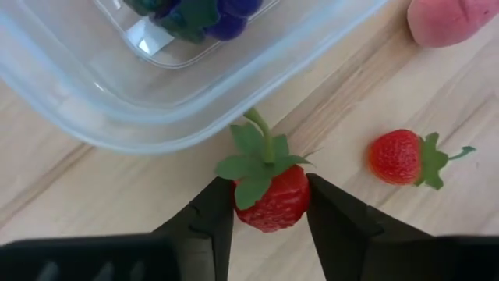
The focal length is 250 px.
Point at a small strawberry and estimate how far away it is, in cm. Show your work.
Location: (406, 161)
Edges: (417, 185), (423, 138)
Apparent span = √((423 - 417)² + (185 - 138)²) = 47 px
Actual span ≈ 2.2 cm
Distance = focal length · actual span / apparent span = 250 · 2.2 / 47 = 11.7 cm
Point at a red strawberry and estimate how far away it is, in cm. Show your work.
Location: (276, 211)
Edges: (251, 225), (308, 183)
Apparent span = √((308 - 251)² + (225 - 183)²) = 71 px
Actual span ≈ 2.6 cm
Distance = focal length · actual span / apparent span = 250 · 2.6 / 71 = 9.2 cm
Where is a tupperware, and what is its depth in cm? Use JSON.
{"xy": [139, 90], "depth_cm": 9.6}
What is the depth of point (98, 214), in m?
0.10
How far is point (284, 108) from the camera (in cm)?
11.2
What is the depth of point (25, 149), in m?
0.09
